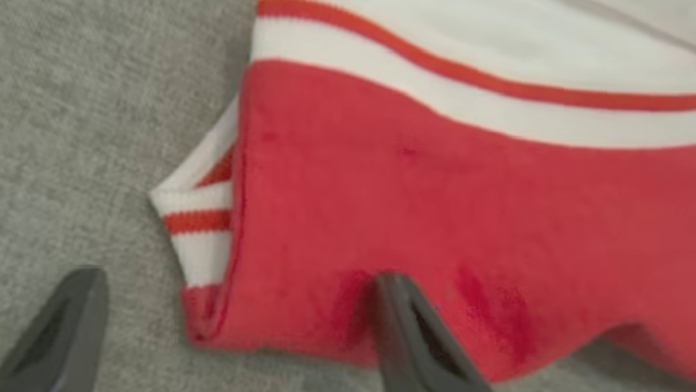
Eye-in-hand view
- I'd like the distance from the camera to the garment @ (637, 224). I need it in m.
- 0.143 m.
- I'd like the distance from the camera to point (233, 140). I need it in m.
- 0.112 m.
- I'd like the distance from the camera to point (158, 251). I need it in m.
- 0.100 m.
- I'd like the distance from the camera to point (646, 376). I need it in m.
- 0.151 m.
